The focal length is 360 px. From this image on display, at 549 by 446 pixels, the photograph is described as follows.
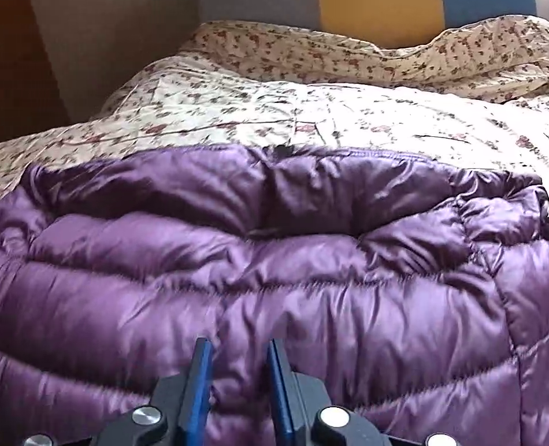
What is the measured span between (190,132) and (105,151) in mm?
117

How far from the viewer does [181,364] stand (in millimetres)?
126

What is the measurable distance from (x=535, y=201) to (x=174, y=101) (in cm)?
64.9

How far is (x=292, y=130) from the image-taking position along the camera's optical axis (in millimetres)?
421

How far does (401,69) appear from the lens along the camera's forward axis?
0.870 metres

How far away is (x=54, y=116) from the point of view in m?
1.424

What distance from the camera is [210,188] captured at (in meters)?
0.218

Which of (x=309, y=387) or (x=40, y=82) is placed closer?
(x=309, y=387)

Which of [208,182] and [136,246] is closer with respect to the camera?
[136,246]

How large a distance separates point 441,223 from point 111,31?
1.561 meters

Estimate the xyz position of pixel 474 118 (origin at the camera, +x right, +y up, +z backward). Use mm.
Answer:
(283, 153, -432)

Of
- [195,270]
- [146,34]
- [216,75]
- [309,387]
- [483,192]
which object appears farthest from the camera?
[146,34]

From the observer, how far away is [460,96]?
2.853 ft

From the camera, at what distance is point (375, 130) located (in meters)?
0.413

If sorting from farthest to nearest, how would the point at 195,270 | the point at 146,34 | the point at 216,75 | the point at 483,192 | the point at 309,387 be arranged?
the point at 146,34, the point at 216,75, the point at 483,192, the point at 195,270, the point at 309,387

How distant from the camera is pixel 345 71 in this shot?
3.022 ft

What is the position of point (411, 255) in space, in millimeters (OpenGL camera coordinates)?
(71, -15, -174)

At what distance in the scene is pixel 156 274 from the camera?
17.0 cm

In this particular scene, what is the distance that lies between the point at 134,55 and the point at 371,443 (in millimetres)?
1607

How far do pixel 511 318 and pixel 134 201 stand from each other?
22.4 cm

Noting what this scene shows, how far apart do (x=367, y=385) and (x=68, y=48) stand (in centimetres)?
175.4

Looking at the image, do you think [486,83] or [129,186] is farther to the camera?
[486,83]

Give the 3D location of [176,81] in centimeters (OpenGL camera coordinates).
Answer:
(-21.0, 32.3, -74.1)
